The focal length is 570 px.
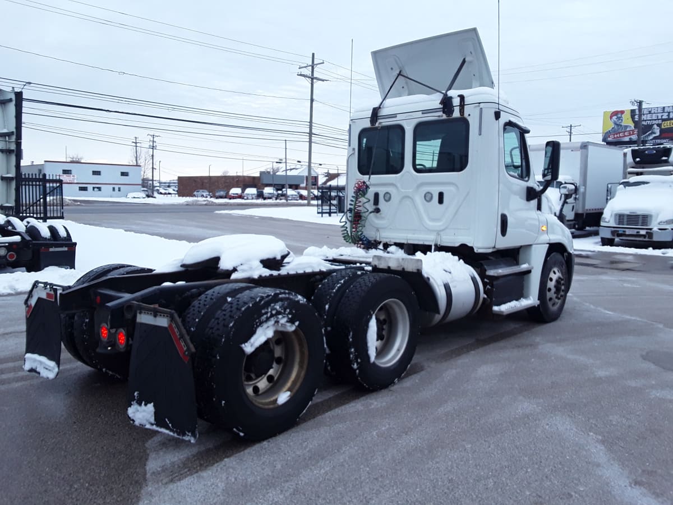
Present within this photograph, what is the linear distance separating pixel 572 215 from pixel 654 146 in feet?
12.1

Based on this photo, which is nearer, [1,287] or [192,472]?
[192,472]

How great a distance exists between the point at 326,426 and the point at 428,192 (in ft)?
11.0

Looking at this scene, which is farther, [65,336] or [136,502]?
[65,336]

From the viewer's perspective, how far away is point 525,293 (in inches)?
276

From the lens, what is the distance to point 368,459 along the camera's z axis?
360 centimetres

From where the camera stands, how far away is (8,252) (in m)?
9.68

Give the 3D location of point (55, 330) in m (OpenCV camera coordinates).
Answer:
(-1.90, 0.53, 3.82)

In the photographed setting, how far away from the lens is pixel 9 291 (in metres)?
9.01

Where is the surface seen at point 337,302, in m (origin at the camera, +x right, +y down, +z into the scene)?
(0.01, 0.41, 4.62)

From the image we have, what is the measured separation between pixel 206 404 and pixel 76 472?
2.79ft

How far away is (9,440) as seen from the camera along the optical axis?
3.81m

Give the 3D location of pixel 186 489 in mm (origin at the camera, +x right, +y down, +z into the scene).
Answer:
(-847, 1334, 3197)

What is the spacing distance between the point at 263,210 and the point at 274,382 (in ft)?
125

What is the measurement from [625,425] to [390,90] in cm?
468

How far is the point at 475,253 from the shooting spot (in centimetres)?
666

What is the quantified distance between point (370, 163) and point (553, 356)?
3.09m

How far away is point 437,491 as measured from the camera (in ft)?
10.6

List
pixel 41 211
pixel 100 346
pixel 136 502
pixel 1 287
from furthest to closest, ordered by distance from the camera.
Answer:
pixel 41 211, pixel 1 287, pixel 100 346, pixel 136 502

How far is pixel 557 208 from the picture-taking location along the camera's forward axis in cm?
2084

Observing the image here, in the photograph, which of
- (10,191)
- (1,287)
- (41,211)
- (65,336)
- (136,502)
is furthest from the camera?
(41,211)

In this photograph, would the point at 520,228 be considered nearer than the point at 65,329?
No

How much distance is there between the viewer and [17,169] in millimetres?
12023
